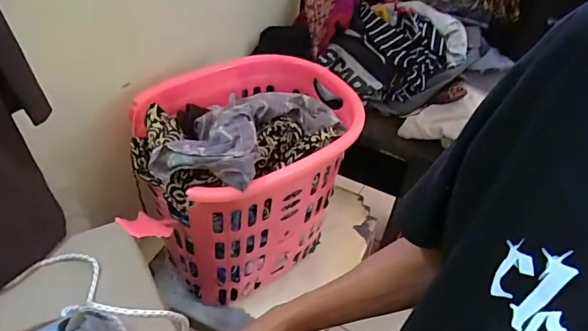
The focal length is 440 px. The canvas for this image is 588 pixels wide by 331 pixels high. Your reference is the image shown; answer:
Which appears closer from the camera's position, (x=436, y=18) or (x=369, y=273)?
(x=369, y=273)

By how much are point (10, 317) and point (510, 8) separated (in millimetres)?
1235

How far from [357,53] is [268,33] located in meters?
0.247

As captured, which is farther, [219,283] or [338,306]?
[219,283]

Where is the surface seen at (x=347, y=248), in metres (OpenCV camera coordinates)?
(0.141, 0.219, 1.156)

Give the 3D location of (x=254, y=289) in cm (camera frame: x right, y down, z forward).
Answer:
(-9.4, 29.2, 103.2)

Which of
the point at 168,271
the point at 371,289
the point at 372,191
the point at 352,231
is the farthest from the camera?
the point at 372,191

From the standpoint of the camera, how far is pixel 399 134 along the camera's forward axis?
115.7 cm

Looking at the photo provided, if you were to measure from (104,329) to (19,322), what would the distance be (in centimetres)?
18.2

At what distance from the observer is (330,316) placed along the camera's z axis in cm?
45.6

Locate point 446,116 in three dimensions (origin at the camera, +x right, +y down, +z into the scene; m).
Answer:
(0.386, -0.123, 1.105)

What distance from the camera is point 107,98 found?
1.406 m

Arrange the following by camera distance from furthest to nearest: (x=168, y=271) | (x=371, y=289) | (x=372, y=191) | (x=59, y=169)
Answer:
(x=372, y=191), (x=168, y=271), (x=59, y=169), (x=371, y=289)

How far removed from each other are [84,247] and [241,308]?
0.452m

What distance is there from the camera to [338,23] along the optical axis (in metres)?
1.171

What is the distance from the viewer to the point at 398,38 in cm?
112.6

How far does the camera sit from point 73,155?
894 mm

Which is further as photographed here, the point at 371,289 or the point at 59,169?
the point at 59,169

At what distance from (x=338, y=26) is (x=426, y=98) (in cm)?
30.3

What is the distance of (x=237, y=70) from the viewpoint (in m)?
0.937

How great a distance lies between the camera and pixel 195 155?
2.137 feet

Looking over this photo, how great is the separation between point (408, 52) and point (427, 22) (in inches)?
3.51

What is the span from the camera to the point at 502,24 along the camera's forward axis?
3.721 ft
